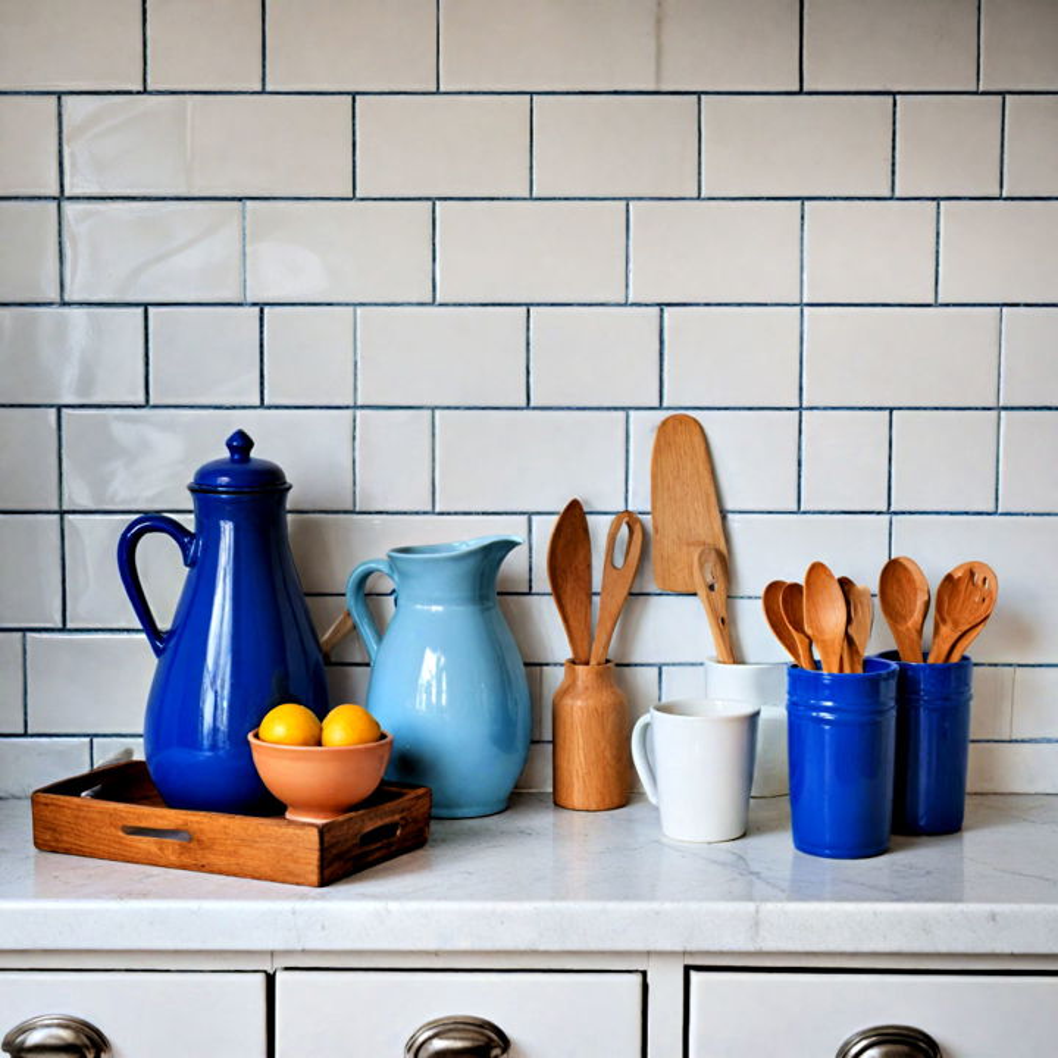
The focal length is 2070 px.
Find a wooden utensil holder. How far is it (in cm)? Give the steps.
Location: (591, 739)
Edge pixels: (588, 666), (592, 810)
Apparent span = sqrt((592 - 588)^2 + (810 - 666)^2) = 144 px
True span ≈ 13.9 cm
Depth = focal length * true span / apparent span = 2070 * 13.9 / 144 = 199.8 cm
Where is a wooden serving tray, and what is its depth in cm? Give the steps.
Location: (221, 838)
Edge pixels: (33, 817), (423, 844)
Apparent span = sqrt((423 - 33)^2 + (844 - 817)^2) = 391 px
True span ≈ 34.6 cm
Depth = focal length * true span / apparent span = 2070 * 34.6 / 391 = 183.2 cm
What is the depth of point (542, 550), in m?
2.077
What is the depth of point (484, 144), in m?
2.047
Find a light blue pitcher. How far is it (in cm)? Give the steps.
Location: (448, 675)
Edge pixels: (425, 545), (472, 813)
Apparent span = sqrt((472 - 425)^2 + (813 - 545)^2) = 272 px
True span ≈ 25.7 cm
Depth = focal length * true span / apparent span = 2070 * 25.7 / 272 = 195.6 cm
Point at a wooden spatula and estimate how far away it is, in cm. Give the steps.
Location: (682, 503)
Edge pixels: (682, 415), (685, 594)
Apparent span = sqrt((685 - 682)^2 + (594 - 415)^2) = 179 px
True span ≈ 17.8 cm
Depth = focal length * true span / apparent span = 2070 * 17.8 / 179 = 205.8 cm
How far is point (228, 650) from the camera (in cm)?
189.5
